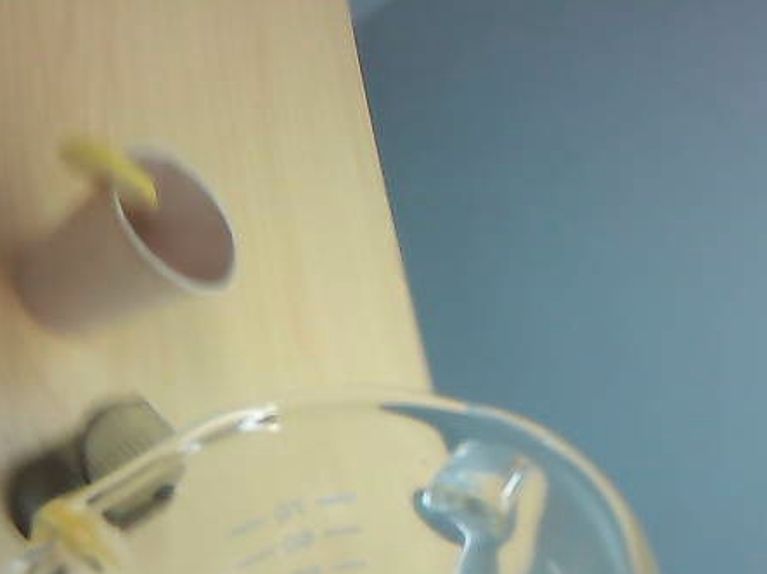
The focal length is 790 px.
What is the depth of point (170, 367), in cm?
48.3
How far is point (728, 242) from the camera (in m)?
1.49
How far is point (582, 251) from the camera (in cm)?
170.6
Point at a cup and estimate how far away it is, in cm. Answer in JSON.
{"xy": [118, 260], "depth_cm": 37.0}
